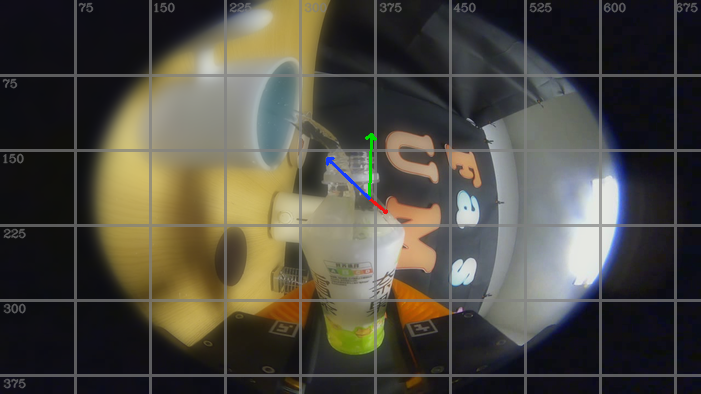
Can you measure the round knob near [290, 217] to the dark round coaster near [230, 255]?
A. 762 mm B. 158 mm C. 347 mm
B

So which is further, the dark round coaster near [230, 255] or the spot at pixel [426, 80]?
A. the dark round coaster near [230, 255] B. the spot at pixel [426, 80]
B

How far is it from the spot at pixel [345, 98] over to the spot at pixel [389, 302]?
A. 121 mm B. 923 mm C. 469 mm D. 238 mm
B

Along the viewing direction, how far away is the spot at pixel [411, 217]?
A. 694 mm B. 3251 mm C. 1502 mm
A

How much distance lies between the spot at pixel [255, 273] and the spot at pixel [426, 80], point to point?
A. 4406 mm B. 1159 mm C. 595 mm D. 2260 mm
B

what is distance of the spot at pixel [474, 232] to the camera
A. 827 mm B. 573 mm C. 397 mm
A

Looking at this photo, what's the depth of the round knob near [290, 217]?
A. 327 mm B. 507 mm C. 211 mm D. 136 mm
A

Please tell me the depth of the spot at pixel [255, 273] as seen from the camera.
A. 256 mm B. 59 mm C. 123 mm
A

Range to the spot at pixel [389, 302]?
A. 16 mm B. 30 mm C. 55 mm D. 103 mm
D

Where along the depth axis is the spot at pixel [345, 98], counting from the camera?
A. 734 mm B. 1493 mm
A

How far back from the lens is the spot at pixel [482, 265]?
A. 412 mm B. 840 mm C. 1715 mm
B

